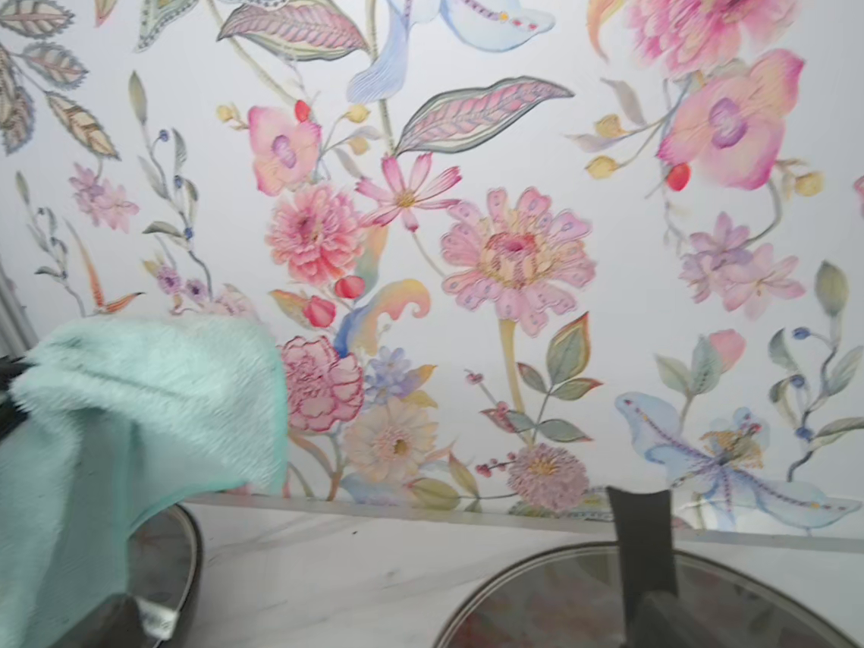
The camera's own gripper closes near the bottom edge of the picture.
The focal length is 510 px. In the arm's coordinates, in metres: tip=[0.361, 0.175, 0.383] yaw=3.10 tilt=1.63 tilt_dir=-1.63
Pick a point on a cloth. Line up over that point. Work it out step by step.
Cloth: pixel (152, 404)
Where the gripper would land: below the picture
Offset right in the picture ≈ -0.094 m
Offset up in the picture ≈ 0.106 m
Picture right, in the arm's axes = (cos(yaw), sin(yaw)) = (cos(3.10), sin(3.10)) = (-0.999, 0.042)
Picture up, in the arm's axes = (-sin(yaw), cos(yaw)) = (-0.042, -0.999)
Move = offset right × picture right + offset up × picture up = -0.094 × (-0.999, 0.042) + 0.106 × (-0.042, -0.999) = (0.089, -0.110) m
Goal = tip + move = (0.361, 0.175) + (0.089, -0.110) = (0.450, 0.065) m
Distance to move = √(0.089² + (-0.110)²) = 0.141 m
Already lined up (within 0.02 m)? 0.141 ≥ 0.02, so no
